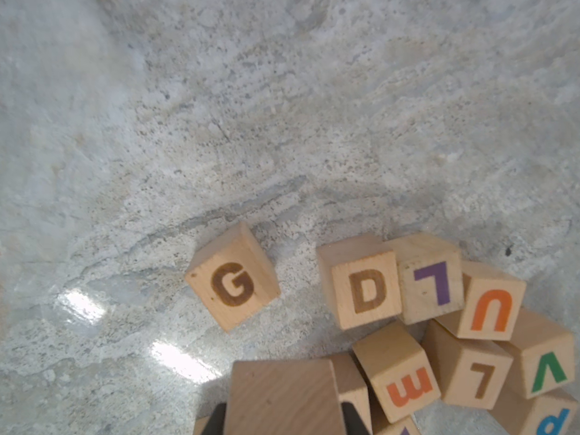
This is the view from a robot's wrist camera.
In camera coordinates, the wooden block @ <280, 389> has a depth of 3.1 in.
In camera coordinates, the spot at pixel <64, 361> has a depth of 6.1 in.
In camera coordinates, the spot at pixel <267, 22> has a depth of 5.6 in.
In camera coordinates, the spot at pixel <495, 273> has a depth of 6.1 in.
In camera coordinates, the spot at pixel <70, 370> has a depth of 6.2 in.
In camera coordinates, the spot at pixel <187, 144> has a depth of 5.8 in.
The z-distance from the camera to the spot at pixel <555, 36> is 6.4 in.
